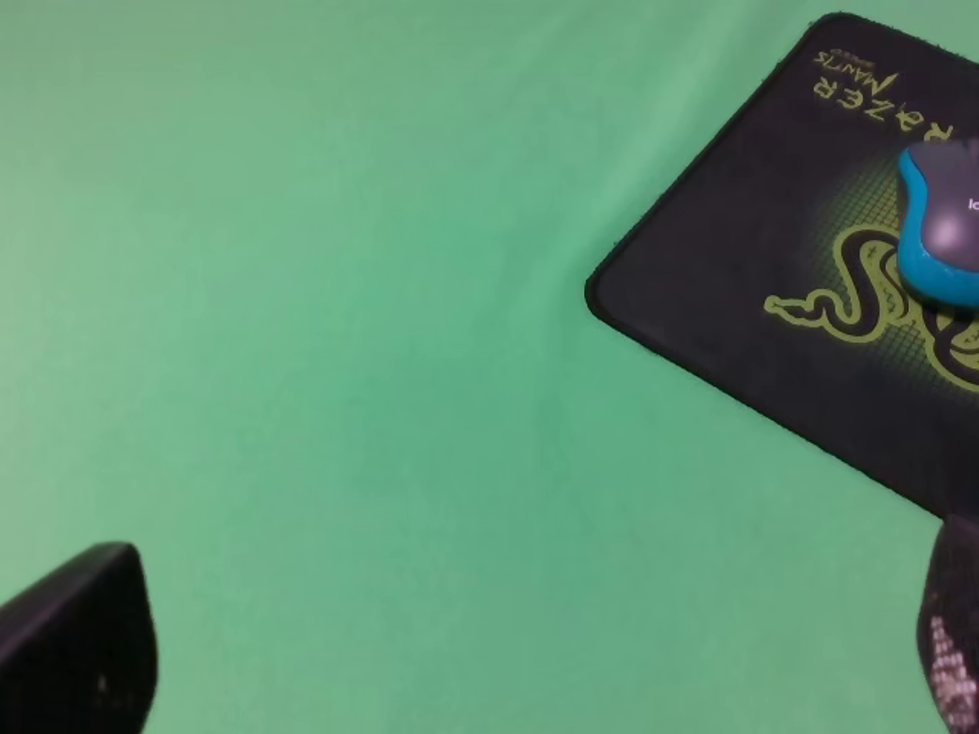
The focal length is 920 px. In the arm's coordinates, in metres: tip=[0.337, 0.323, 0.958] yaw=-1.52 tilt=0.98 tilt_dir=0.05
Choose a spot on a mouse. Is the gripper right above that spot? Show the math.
Mouse: at (939, 172)
Spot straight below the gripper: below the picture
Gap right in the picture: about 0.196 m
Gap up in the picture: about 0.257 m
Picture right, in the arm's axes = (cos(yaw), sin(yaw)) = (cos(-1.52), sin(-1.52)) = (0.051, -0.999)
Picture up, in the arm's axes = (-sin(yaw), cos(yaw)) = (0.999, 0.051)
Move = gap right * picture right + gap up * picture up = 0.196 * (0.051, -0.999) + 0.257 * (0.999, 0.051) = (0.267, -0.183) m
Goal = tip + move = (0.337, 0.323) + (0.267, -0.183) = (0.604, 0.140) m
Distance to move = sqrt(0.267^2 + (-0.183)^2) = 0.324 m
Lined up (within 0.02 m)? 0.324 >= 0.02, so no
